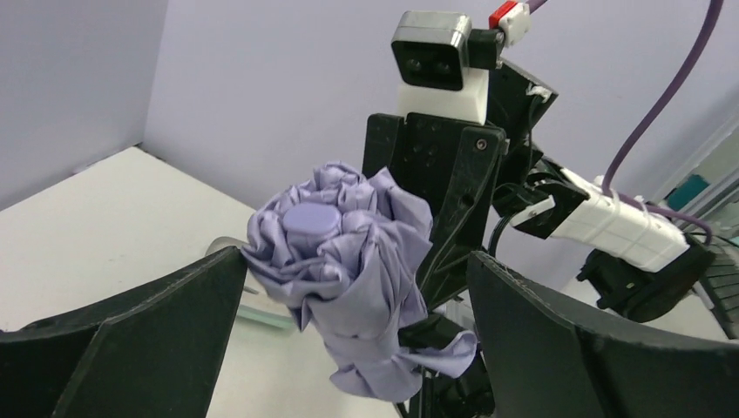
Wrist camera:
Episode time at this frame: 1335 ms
Operator: Could you estimate how far the point at (349, 260) is from the camera, in millimetres?
Robot: 129 millimetres.
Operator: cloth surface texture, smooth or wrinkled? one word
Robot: wrinkled
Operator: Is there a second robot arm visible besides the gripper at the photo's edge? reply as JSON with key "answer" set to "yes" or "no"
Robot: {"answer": "yes"}
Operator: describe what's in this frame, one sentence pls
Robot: A bunched-up purple cloth sits between two black gripper fingers, with another black and white robot arm behind it and a white table below.
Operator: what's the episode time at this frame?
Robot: 1335 ms
Operator: How far do I shift left or right to line up with the point at (349, 260), in millimetres?
Robot: 1 millimetre left.
